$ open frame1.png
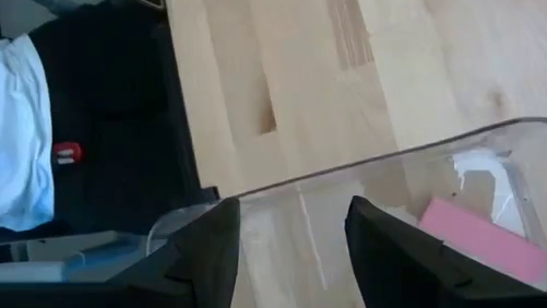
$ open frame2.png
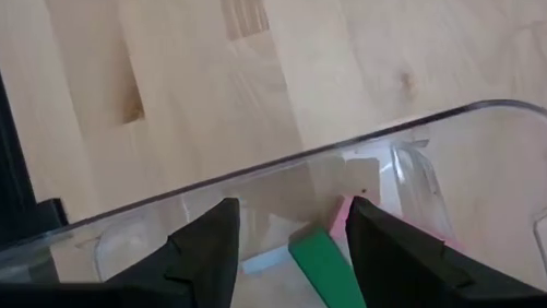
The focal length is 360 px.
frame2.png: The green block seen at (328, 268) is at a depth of 22.2 cm.
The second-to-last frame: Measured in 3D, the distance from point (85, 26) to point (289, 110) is 54.7 cm.
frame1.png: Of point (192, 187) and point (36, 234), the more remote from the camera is point (36, 234).
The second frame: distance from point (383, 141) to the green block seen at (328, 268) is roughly 8.7 cm
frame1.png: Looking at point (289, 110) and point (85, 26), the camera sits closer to point (289, 110).
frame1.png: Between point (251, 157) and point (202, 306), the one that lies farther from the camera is point (251, 157).
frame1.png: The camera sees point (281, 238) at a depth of 31.7 cm.
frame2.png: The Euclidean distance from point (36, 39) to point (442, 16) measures 26.7 cm.
